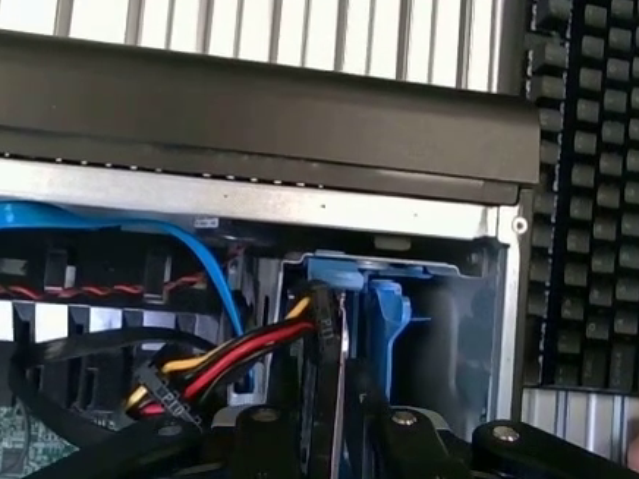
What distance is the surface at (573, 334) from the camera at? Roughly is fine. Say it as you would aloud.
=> three hundred forty millimetres
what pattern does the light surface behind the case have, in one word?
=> striped
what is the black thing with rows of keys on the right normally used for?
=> it's used for typing input into a computer.
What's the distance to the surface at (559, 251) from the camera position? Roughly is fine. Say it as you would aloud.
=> three hundred forty-one millimetres
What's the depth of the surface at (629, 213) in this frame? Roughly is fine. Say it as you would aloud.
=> three hundred fifty-four millimetres
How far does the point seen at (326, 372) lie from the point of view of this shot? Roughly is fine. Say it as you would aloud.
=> one hundred eighty-one millimetres
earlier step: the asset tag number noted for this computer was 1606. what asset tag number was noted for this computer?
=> 1606
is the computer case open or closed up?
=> open
